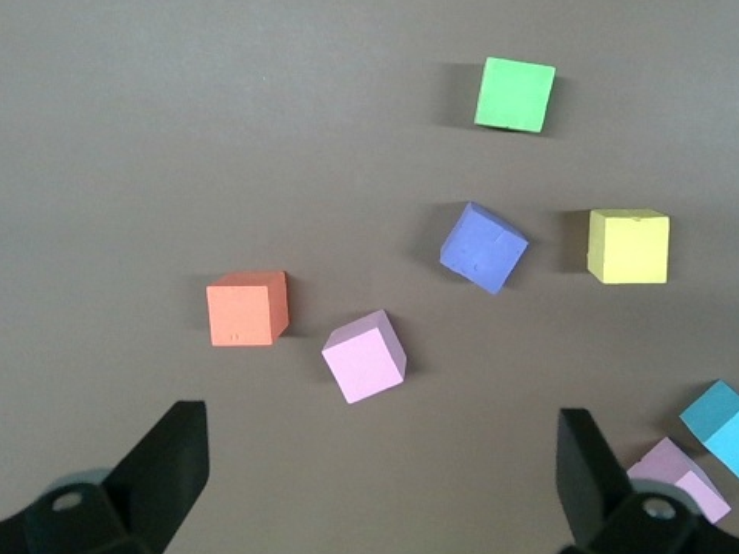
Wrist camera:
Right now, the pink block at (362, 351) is 16 inches from the gripper tips.
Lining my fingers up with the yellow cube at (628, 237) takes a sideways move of 8 inches right.
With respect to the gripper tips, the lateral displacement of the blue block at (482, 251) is 3 inches right.
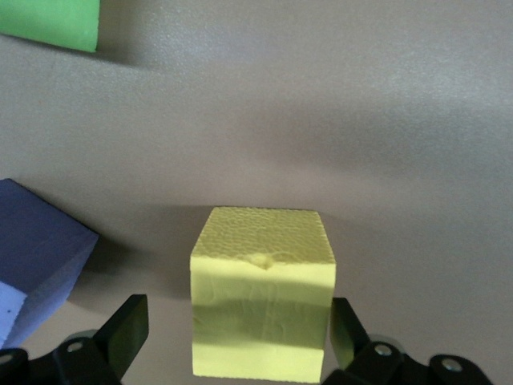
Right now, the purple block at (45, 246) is 4 inches from the gripper tips.
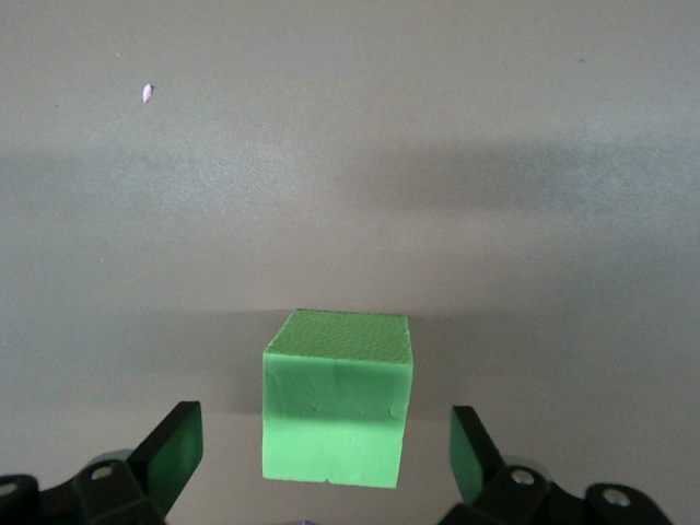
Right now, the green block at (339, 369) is 1 inch from the gripper tips.
